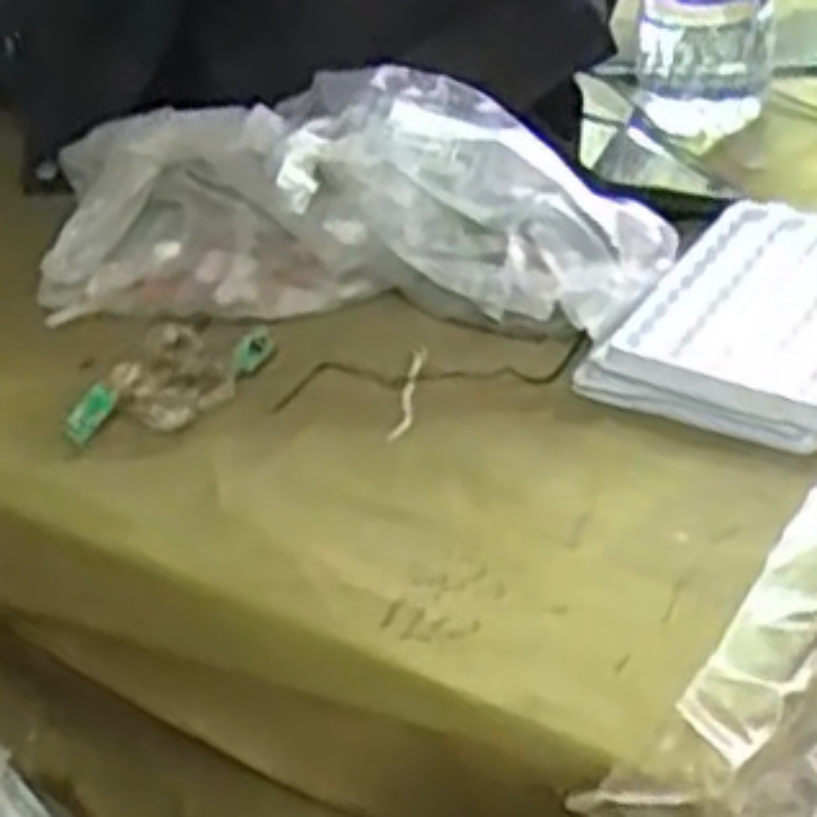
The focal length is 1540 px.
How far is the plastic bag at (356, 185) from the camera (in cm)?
63.5
